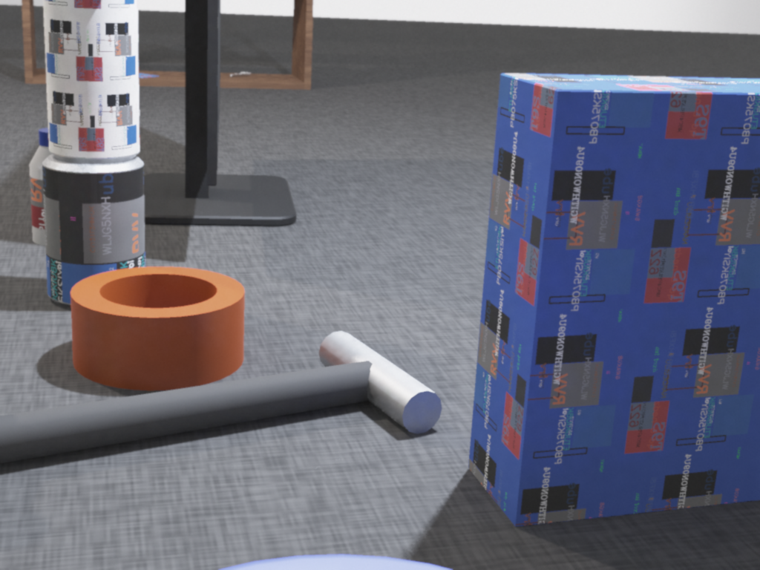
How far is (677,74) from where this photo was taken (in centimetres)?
303.2

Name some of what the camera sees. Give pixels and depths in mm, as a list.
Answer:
- monitor (230, 190): 1190 mm
- can (91, 221): 781 mm

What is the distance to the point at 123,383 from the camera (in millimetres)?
662

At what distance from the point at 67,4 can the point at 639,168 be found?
1.477ft

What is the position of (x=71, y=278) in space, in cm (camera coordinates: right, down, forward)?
(-23.0, -0.5, 79.4)

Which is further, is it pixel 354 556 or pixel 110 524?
pixel 110 524

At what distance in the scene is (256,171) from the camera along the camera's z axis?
4.436ft

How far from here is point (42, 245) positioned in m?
0.97

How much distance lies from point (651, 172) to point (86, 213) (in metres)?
0.45

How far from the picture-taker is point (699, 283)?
0.51m

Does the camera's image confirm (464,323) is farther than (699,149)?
Yes

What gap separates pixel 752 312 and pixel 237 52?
262.7cm

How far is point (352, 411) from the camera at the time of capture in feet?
2.12

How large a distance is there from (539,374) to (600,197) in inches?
3.44

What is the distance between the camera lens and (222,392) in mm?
606

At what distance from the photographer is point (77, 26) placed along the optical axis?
749 millimetres

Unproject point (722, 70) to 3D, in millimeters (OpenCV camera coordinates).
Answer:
(1040, -650, 3236)

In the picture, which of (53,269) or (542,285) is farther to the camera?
(53,269)
